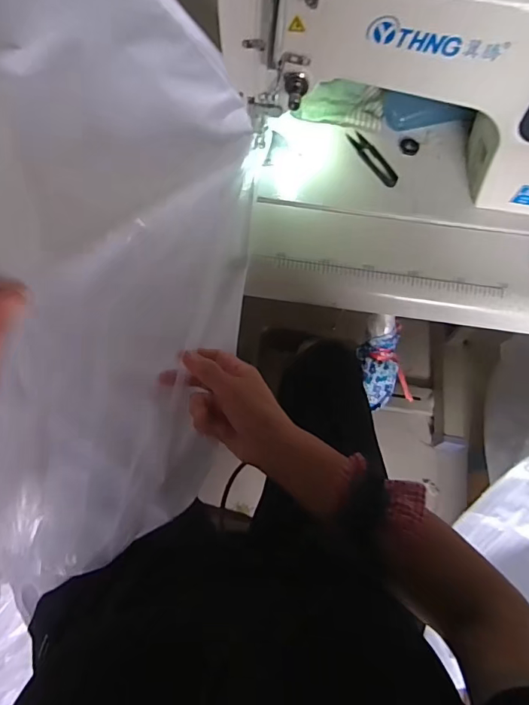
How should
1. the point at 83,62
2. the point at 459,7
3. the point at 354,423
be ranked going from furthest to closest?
the point at 354,423
the point at 83,62
the point at 459,7

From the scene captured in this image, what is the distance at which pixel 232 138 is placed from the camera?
1.911ft

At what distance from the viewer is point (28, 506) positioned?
455 mm

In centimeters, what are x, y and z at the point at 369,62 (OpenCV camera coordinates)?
(10.0, -27.8, 46.1)

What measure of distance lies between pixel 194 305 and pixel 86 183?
16.2 centimetres

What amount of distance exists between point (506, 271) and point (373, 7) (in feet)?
1.028

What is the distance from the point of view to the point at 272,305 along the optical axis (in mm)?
1231

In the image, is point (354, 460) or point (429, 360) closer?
point (354, 460)

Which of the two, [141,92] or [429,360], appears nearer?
[141,92]

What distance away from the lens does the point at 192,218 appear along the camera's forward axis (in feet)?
1.758

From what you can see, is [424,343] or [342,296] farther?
[424,343]

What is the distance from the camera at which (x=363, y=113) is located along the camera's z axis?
0.638m

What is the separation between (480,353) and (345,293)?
0.935m

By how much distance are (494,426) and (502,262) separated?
22.95 inches

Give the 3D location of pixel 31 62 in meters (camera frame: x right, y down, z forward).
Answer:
(-0.240, -0.299, 0.483)

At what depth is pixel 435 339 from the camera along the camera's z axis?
1340 millimetres

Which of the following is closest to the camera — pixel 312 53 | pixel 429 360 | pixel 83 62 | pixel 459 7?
pixel 459 7

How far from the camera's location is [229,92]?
0.586 meters

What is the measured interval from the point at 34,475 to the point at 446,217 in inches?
21.53

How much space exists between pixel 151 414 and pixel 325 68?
0.387 meters

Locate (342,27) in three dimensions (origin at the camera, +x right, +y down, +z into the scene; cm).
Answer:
(6.9, -29.2, 43.1)

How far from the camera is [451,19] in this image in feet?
1.357

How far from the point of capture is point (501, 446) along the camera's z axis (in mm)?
996
